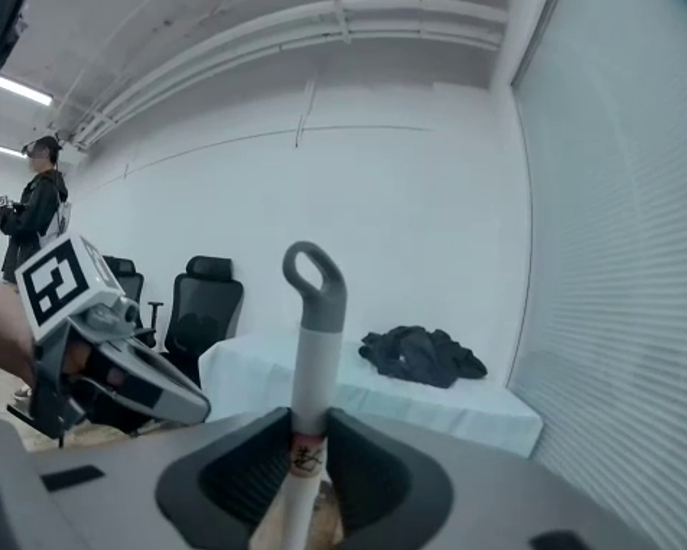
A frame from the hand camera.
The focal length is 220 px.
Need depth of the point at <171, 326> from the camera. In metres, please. 1.22
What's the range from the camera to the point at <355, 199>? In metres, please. 1.31
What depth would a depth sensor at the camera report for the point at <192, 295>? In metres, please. 1.29
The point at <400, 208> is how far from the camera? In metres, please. 1.25
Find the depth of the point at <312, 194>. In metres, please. 1.36
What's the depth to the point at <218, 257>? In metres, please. 1.43
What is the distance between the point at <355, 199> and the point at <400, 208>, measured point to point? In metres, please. 0.27
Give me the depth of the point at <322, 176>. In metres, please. 1.36
